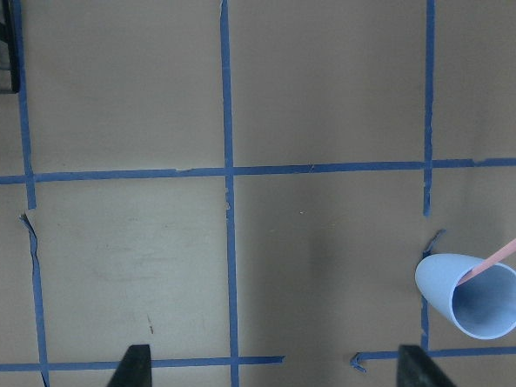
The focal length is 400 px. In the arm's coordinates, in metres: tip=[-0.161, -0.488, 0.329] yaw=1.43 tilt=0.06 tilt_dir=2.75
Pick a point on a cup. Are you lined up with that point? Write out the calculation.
Cup: pixel (479, 306)
Spot straight below the gripper: (248, 243)
Error right in the image ≈ 0.256 m
Error up in the image ≈ -0.069 m
Image right, in the arm's axes = (cos(yaw), sin(yaw)) = (cos(1.43), sin(1.43)) = (0.140, 0.990)
Image up, in the arm's axes = (-sin(yaw), cos(yaw)) = (-0.990, 0.140)
Move = error right × image right + error up × image up = 0.256 × (0.140, 0.990) + (-0.069) × (-0.990, 0.140) = (0.104, 0.244) m
New position = tip + move = (-0.161, -0.488) + (0.104, 0.244) = (-0.057, -0.244) m
Length of the move = √(0.104² + 0.244²) = 0.265 m
Lined up (within 0.02 m)? 0.265 ≥ 0.02, so no
